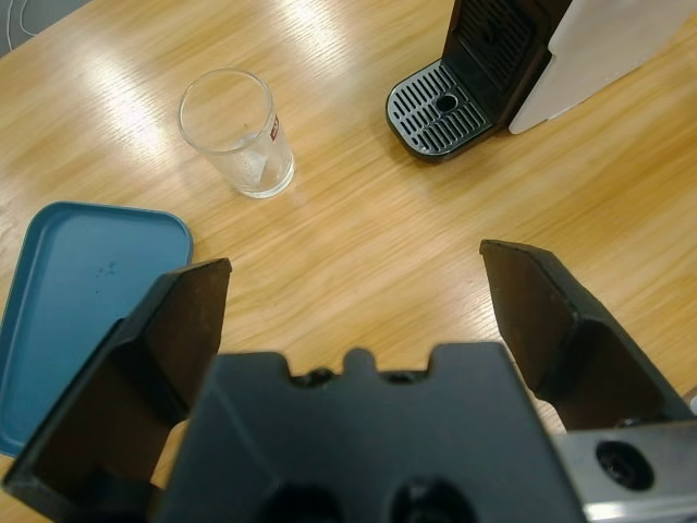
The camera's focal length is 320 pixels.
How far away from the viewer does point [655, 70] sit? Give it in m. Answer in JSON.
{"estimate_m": 0.317}

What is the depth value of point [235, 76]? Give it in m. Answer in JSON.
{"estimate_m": 0.246}

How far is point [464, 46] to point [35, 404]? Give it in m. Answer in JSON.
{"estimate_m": 0.494}

